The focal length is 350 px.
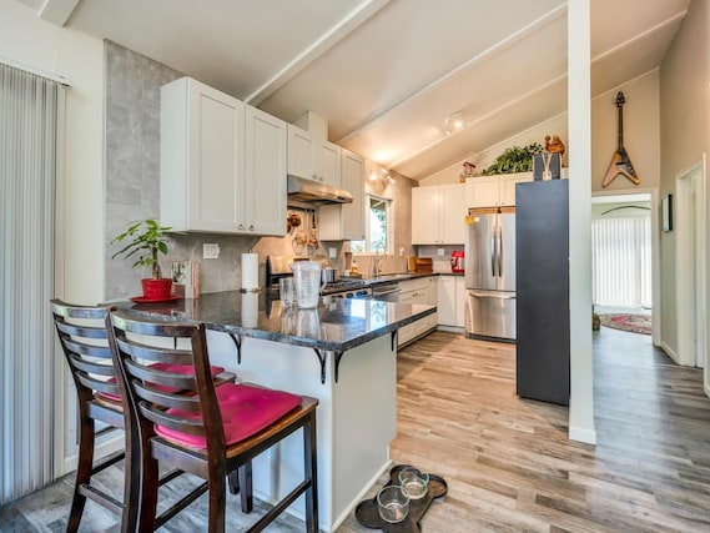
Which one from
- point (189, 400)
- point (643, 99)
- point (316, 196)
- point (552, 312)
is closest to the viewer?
point (189, 400)

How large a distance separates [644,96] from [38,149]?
605cm

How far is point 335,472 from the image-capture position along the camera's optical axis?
60.5 inches

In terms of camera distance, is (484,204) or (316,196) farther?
(484,204)

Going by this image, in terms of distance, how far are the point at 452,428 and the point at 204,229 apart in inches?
83.5

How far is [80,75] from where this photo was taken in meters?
2.04

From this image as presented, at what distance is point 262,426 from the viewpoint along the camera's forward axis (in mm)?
1185

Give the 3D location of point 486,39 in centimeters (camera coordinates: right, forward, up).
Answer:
(114, 300, 196)

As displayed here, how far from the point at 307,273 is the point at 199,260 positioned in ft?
3.97

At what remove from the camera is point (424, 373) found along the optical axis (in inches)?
134

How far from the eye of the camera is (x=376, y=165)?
15.6ft

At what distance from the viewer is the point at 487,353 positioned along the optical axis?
403cm

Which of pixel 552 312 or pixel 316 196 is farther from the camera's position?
pixel 316 196

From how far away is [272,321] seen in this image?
60.1 inches

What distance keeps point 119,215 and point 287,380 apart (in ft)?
4.91

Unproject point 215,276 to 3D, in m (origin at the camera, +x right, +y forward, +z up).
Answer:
(-1.05, 2.73, -0.08)

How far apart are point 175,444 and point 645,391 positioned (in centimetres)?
352

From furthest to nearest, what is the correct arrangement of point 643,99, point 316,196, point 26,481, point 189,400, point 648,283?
point 648,283, point 643,99, point 316,196, point 26,481, point 189,400

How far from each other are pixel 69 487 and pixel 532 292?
10.2 ft

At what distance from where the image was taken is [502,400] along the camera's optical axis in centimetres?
277

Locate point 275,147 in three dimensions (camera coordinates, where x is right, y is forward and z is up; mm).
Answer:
(-628, 2842, 942)

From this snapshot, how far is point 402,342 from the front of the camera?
4.21m

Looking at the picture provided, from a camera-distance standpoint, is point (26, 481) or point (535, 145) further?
point (535, 145)
